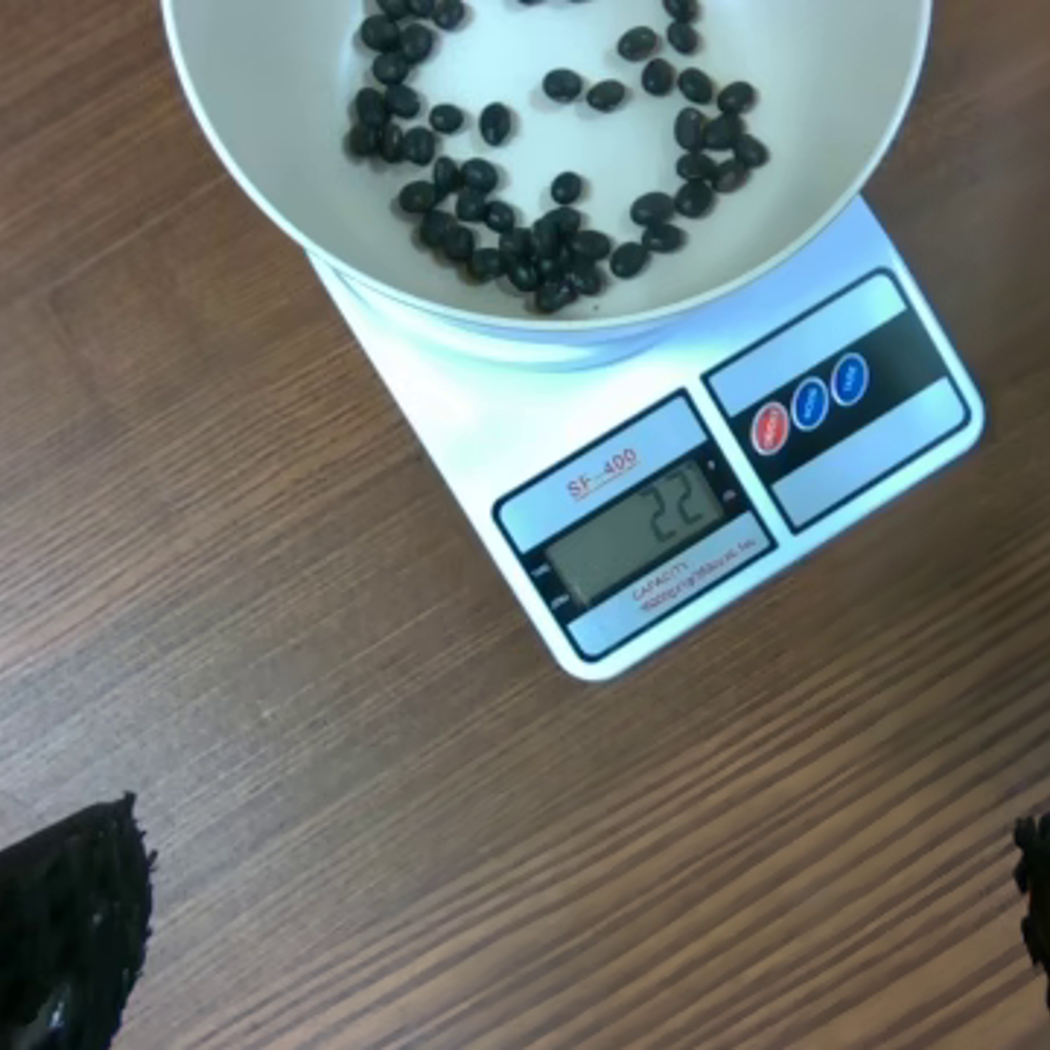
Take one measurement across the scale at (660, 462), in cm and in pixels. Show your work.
Physical size ≈ 15.0 cm
Opposite edges: (449, 482), (877, 220)
Apparent size = √((877 − 449)² + (482 − 220)²) = 502 px
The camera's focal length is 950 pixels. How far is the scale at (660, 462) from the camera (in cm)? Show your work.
Distance from the camera = focal length × physical size / apparent size = 950 × 15.0 / 502 = 28.4 cm
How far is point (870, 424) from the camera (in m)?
0.287
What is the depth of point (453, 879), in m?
0.287
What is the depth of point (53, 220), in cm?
29.6
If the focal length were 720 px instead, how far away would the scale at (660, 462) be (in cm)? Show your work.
Distance from the camera = focal length × physical size / apparent size = 720 × 15.0 / 502 = 21.5 cm
